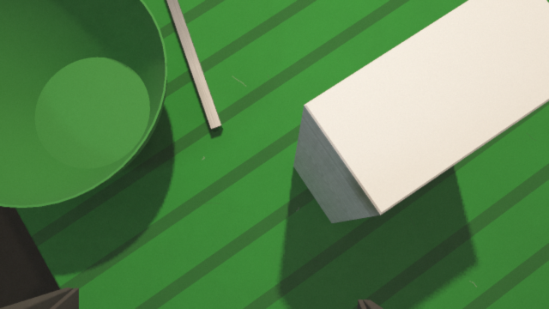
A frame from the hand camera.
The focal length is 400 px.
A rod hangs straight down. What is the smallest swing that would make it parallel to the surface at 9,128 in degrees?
about 28 degrees

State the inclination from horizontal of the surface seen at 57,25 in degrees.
about 63 degrees

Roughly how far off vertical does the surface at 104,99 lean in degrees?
about 90 degrees

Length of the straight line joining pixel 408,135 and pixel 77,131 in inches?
about 11.1in

